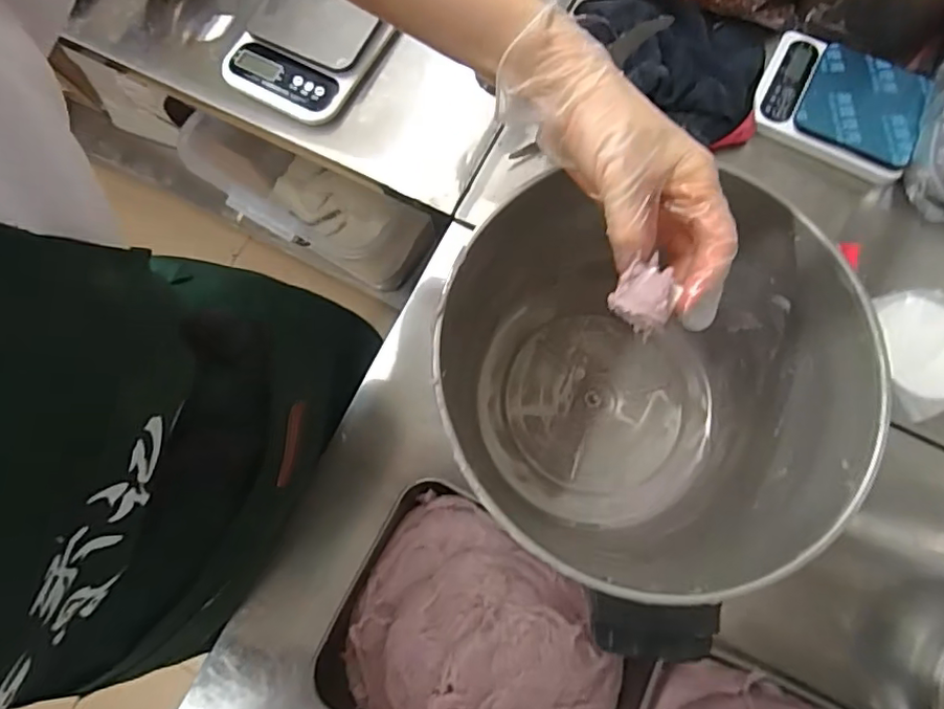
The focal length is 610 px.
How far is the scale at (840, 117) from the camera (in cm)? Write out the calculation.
Edge pixels: (761, 78), (919, 136)
Physical span ~ 18.8 cm
Apparent span = sqrt((919 - 761)**2 + (136 - 78)**2) = 168 px
Depth = focal length * physical span / apparent span = 610 * 18.8 / 168 = 68.3 cm
